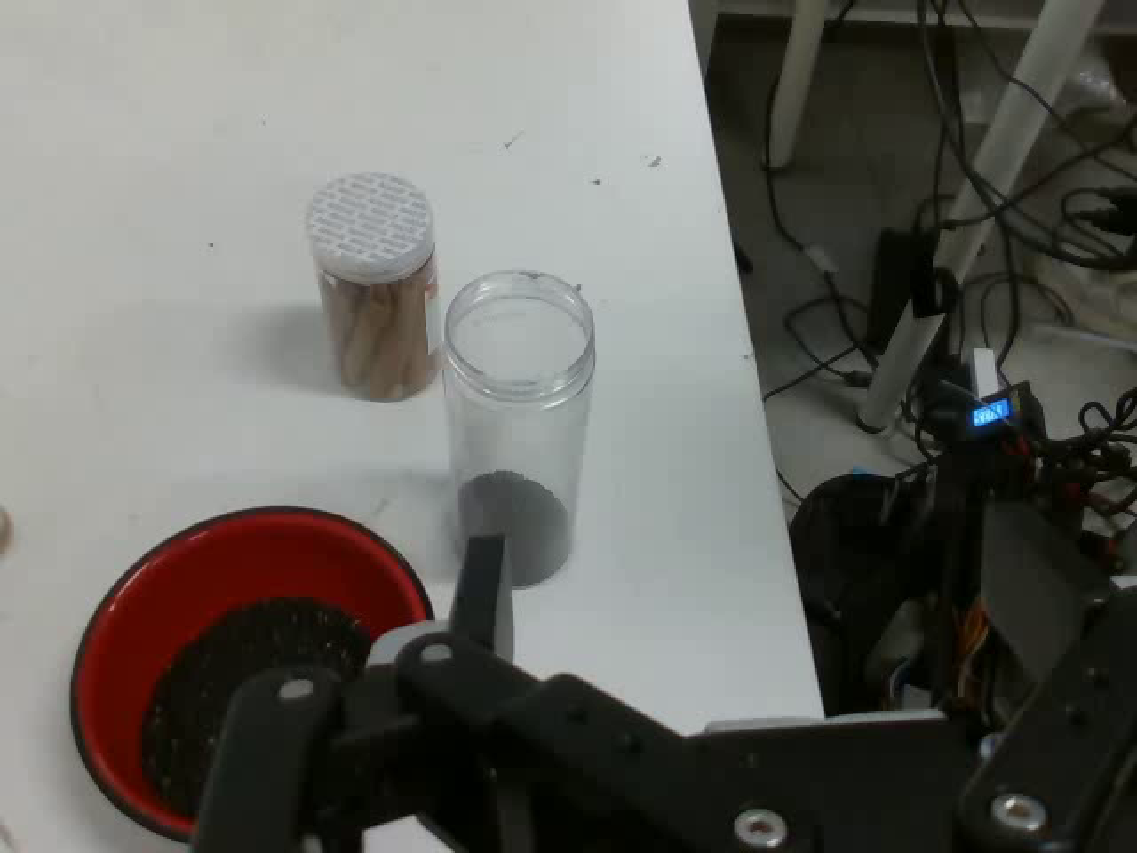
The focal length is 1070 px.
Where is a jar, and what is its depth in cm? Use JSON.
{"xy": [368, 221], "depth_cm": 54.3}
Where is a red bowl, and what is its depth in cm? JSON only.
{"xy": [274, 551], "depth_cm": 52.1}
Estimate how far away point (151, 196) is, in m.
0.70
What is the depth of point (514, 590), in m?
0.56
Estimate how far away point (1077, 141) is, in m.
1.59
